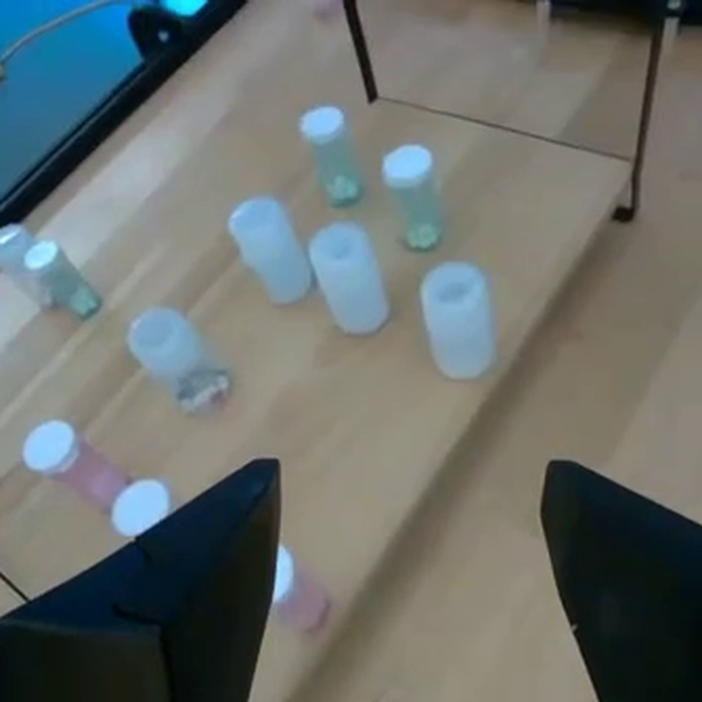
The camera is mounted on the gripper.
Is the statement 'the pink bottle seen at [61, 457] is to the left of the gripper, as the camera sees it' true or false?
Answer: true
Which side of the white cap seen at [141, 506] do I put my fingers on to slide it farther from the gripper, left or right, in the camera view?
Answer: right
